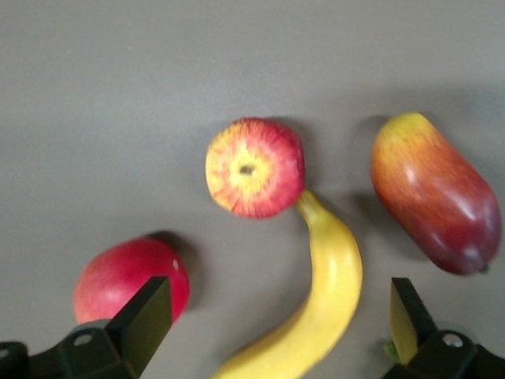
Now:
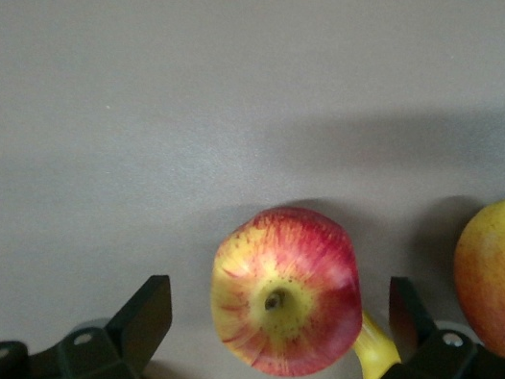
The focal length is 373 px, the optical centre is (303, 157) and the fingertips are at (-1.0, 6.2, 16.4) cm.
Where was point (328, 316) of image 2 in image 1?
[278, 179]
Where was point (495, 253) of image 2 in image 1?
[390, 145]
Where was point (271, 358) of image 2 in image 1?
[243, 204]
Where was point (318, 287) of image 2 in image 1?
[272, 160]
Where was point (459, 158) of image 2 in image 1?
[381, 88]
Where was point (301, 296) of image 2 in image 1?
[262, 166]
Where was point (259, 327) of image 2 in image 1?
[236, 185]
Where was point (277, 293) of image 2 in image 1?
[247, 164]
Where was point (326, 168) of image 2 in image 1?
[288, 95]
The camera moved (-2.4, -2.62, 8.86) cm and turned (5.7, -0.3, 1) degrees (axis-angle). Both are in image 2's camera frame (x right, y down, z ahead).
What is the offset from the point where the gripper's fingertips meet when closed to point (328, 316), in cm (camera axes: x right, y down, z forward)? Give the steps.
Match in image 1: (278, 179)
Lens distortion: small
Corrected for the turn = (278, 179) rotated by (-5.7, 0.3, -1) degrees = (280, 217)
Disparity in y = 217 - 316 = -99 px
Pixels from centre = 217 - 157 = 60 px
Depth = (focal length * move down - pixels from centre * move ahead) / disparity = (373 * (-2.62) - 60 * 8.86) / (-99) = (-977.26 - 531.6) / (-99) = -1508.86 / (-99) = 15.2 cm
Right of the camera = (x - centre x) * depth / focal length = (328 - 303) * 15.2 / 373 = 1.0 cm
Down from the camera = (y - centre y) * depth / focal length = (316 - 157) * 15.2 / 373 = 6.5 cm
Offset = (right, down, depth) - fingertips = (1.0, 6.5, 15.2) - (-1.0, 6.2, 16.4) = (2.0, 0.3, -1.2) cm
Would the fingertips close on that exact spot? maybe
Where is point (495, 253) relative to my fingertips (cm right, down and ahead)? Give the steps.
Match in image 1: (390, 145)
Lens distortion: small
Corrected for the turn = (390, 145) rotated by (-5.7, 0.3, -1) degrees = (392, 181)
Disparity in x = 392 - 495 = -103 px
Pixels from centre = 392 - 303 = 89 px
Depth = (focal length * move right - pixels from centre * move ahead) / disparity = (373 * (-2.4) - 89 * 8.86) / (-103) = (-895.2 - 788.54) / (-103) = -1683.74 / (-103) = 16.3 cm
Right of the camera = (x - centre x) * depth / focal length = (495 - 303) * 16.3 / 373 = 8.4 cm
Down from the camera = (y - centre y) * depth / focal length = (253 - 157) * 16.3 / 373 = 4.2 cm
Offset = (right, down, depth) - fingertips = (8.4, 4.2, 16.3) - (-1.0, 6.2, 16.4) = (9.4, -2.0, -0.1) cm
Would the fingertips close on that exact spot? no
